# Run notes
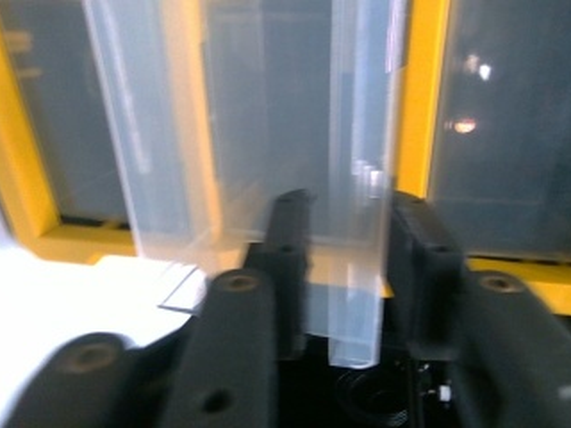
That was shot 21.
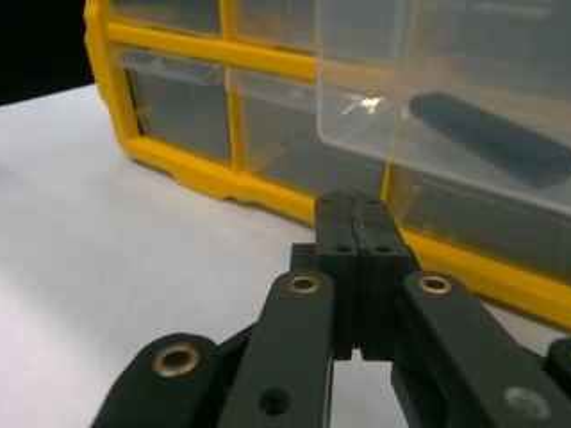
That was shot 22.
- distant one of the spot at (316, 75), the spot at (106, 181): spot at (106, 181)
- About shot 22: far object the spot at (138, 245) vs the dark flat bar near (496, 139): spot at (138, 245)
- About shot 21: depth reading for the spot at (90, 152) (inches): 7.7
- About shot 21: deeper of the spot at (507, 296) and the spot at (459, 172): spot at (459, 172)
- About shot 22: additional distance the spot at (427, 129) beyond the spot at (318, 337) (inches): 5.4
